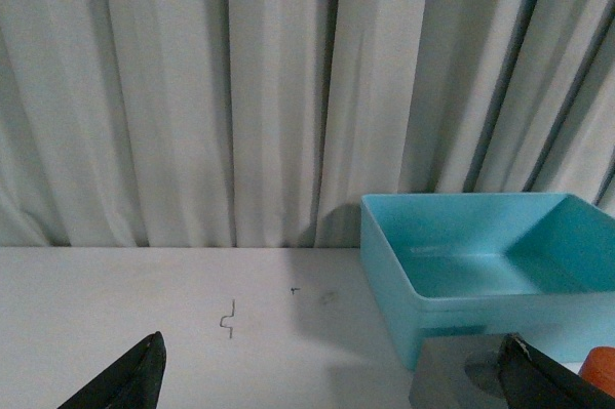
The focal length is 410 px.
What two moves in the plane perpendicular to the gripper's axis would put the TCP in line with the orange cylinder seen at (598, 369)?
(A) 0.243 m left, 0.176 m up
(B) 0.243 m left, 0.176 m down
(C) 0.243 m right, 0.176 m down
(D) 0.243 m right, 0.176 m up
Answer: (C) 0.243 m right, 0.176 m down
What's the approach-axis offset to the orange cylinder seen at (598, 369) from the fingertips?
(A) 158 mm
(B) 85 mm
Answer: (A) 158 mm
